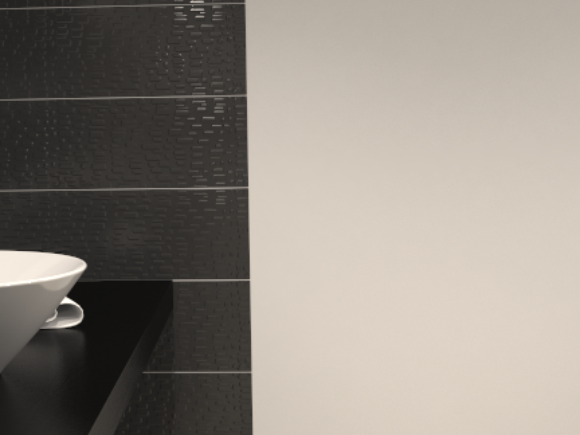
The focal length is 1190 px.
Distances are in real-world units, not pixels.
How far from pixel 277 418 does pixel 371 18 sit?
1.25m

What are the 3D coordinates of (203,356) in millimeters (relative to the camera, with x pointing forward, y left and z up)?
(3667, 266, -421)

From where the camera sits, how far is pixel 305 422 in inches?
145

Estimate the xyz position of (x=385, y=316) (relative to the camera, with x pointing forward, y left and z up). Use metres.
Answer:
(3.67, -0.29, -0.29)

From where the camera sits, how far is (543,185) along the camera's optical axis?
3.64 metres

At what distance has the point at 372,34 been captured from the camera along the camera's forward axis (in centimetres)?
359

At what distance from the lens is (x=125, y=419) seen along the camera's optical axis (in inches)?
145

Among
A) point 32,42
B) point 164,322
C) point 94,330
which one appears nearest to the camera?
point 94,330

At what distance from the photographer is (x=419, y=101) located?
3608 mm

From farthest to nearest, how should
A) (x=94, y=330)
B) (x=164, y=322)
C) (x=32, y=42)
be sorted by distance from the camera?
(x=32, y=42)
(x=164, y=322)
(x=94, y=330)

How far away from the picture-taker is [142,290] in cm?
344

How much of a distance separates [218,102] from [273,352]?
30.6 inches

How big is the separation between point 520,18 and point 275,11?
2.39 feet

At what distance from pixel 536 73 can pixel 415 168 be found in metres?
0.46

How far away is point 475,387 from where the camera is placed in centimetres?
369

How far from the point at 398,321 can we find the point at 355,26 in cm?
90

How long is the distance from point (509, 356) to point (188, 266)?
3.27 ft

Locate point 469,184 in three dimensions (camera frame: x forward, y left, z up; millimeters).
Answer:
(3636, -534, 102)

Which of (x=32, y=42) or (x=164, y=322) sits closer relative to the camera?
(x=164, y=322)

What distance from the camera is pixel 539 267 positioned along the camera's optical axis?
366 cm

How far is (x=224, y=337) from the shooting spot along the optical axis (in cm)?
366

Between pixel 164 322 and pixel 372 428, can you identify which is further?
pixel 372 428
